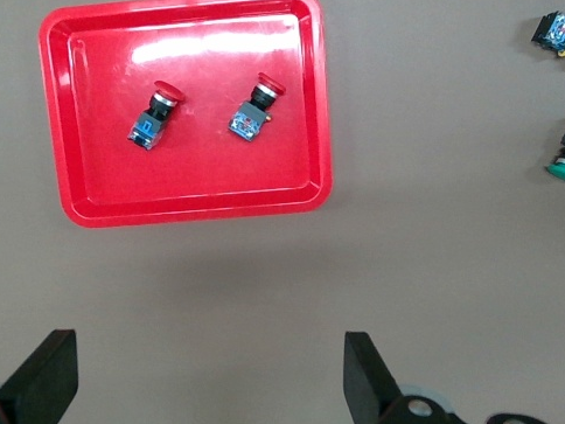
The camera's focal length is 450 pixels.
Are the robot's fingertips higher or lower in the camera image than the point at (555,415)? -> higher
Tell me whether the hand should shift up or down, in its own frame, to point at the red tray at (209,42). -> up
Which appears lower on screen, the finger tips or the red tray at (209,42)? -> the finger tips
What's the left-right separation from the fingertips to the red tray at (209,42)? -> left by 0.028 meters
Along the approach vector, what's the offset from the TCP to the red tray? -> 0.400 meters
